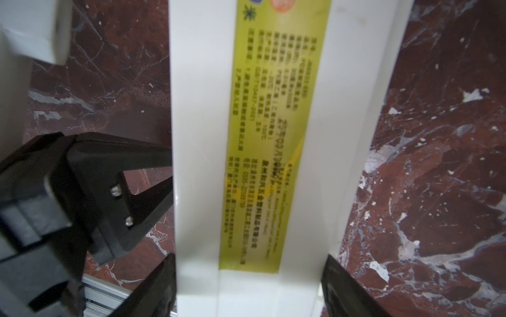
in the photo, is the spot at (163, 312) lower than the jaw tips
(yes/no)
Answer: Yes
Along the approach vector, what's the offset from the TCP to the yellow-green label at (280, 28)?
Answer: 0.011 metres
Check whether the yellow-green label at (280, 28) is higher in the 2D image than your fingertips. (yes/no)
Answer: Yes
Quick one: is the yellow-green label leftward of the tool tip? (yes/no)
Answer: No
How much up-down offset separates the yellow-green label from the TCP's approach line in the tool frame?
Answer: 0.098 metres up
